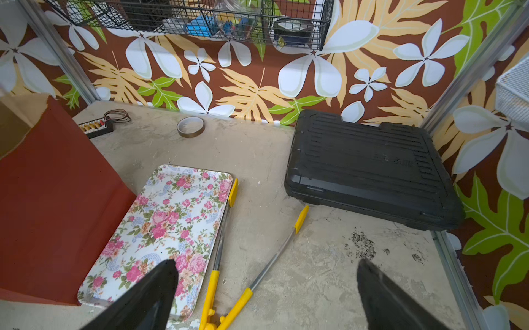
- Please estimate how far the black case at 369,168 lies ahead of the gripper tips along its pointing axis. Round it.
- around 32 centimeters
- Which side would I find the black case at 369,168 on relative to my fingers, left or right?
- right
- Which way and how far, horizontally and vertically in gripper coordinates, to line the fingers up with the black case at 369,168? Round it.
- 24 centimeters to the right, 11 centimeters down
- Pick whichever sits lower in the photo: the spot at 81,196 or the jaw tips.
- the jaw tips
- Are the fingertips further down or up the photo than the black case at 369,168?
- down
